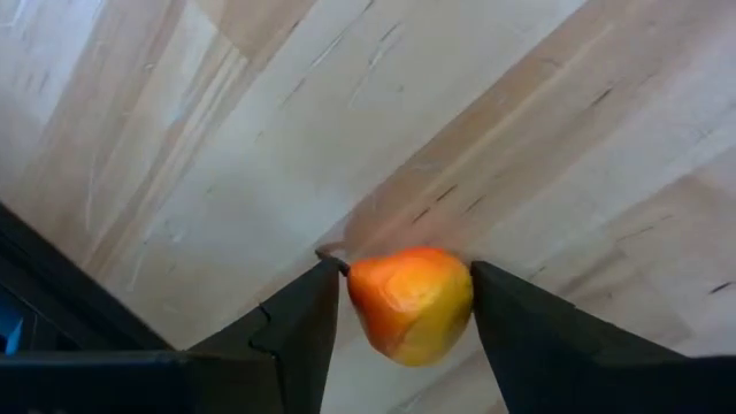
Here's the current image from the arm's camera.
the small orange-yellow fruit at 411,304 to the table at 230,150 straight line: 6.8 cm
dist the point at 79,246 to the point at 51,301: 2.1 cm
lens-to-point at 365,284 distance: 9.6 cm
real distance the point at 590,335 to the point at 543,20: 6.4 cm
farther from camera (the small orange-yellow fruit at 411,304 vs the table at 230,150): the table
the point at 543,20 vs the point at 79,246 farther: the point at 79,246
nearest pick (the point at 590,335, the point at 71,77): the point at 590,335
